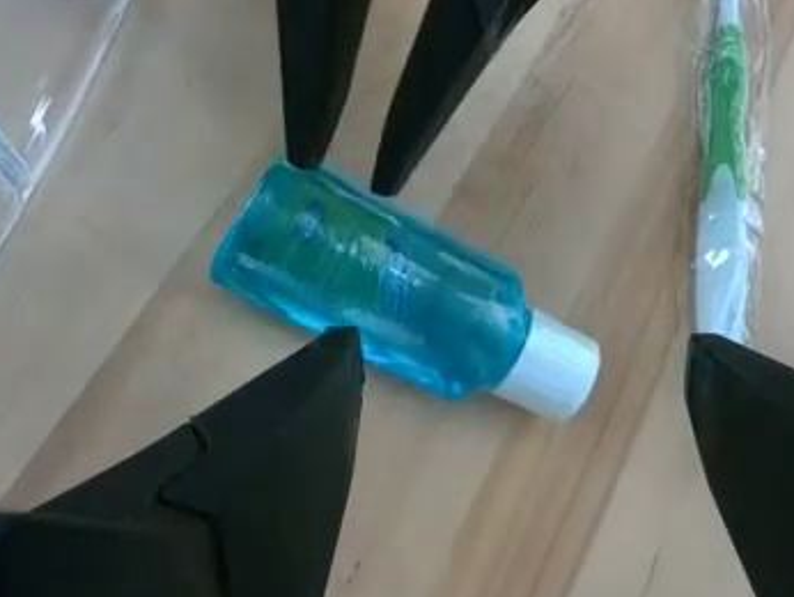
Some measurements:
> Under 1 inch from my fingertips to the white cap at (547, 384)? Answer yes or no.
No.
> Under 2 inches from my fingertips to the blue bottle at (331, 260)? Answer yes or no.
No.
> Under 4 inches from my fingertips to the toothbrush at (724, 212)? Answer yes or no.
No.
